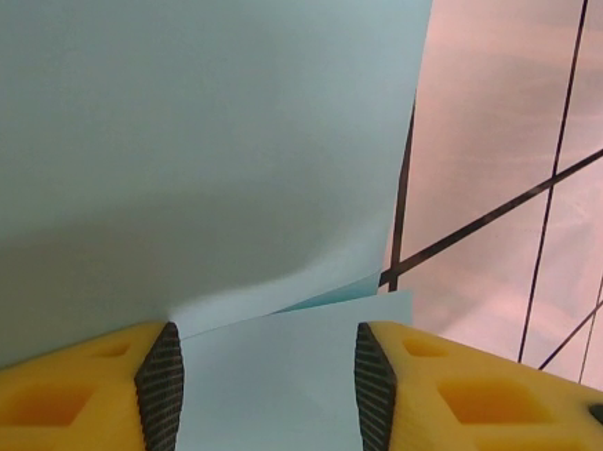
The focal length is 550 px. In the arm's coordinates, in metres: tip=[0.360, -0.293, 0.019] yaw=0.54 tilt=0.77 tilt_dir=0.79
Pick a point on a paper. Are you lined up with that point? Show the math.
Paper: pixel (133, 32)
Where the gripper would land, going straight down: (224, 317)
Offset right in the picture ≈ -0.015 m
Offset up in the picture ≈ 0.052 m
Picture right, in the arm's axes = (cos(yaw), sin(yaw)) = (cos(0.54), sin(0.54)) = (0.858, 0.514)
Picture up, in the arm's axes = (-sin(yaw), cos(yaw)) = (-0.514, 0.858)
Move = offset right · picture right + offset up · picture up = -0.015 · (0.858, 0.514) + 0.052 · (-0.514, 0.858) = (-0.040, 0.037) m
Target = tip + move = (0.360, -0.293) + (-0.040, 0.037) = (0.320, -0.256) m
Distance to move = √((-0.040)² + 0.037²) = 0.054 m
Lined up (within 0.02 m)? 0.054 ≥ 0.02, so no
